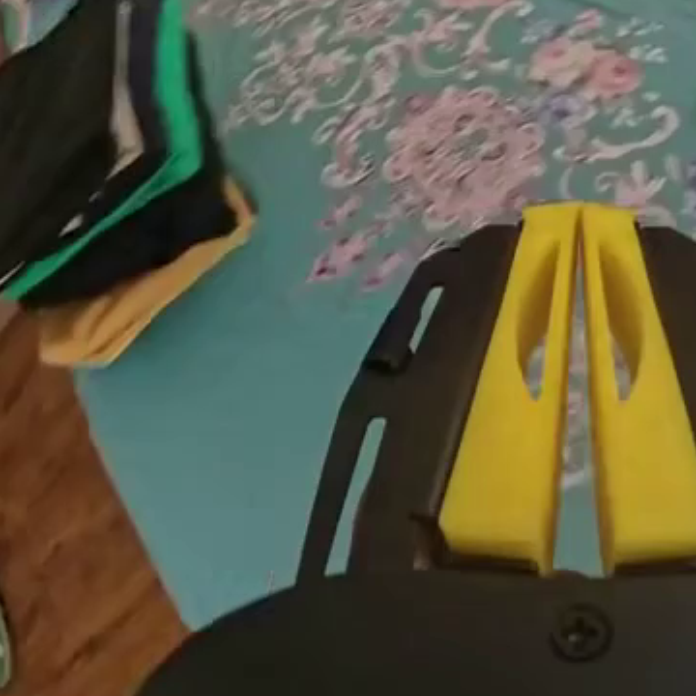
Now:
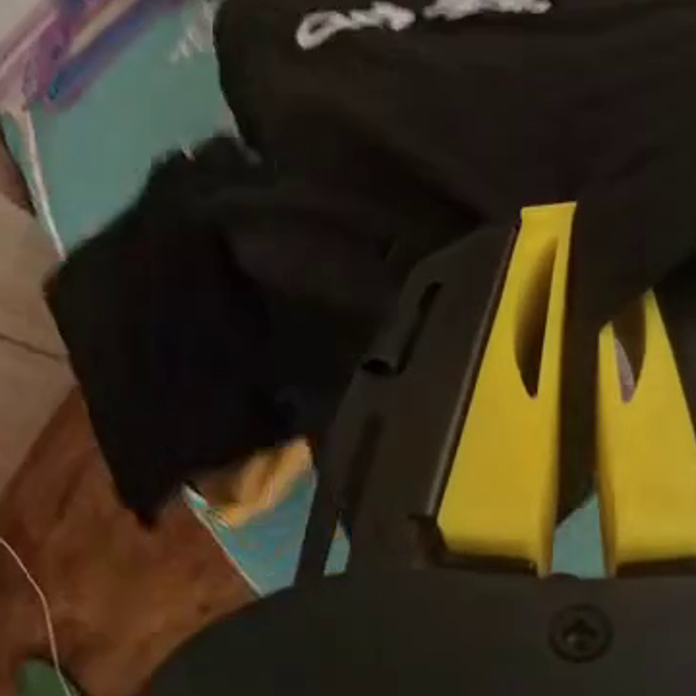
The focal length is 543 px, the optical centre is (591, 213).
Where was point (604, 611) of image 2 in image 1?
on the gripper
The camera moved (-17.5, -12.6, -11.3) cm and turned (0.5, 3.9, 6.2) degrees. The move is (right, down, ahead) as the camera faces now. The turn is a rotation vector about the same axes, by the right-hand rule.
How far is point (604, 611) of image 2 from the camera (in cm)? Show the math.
In image 1: it moves with the camera, so can't triangulate
Depth ≈ 4.8 cm
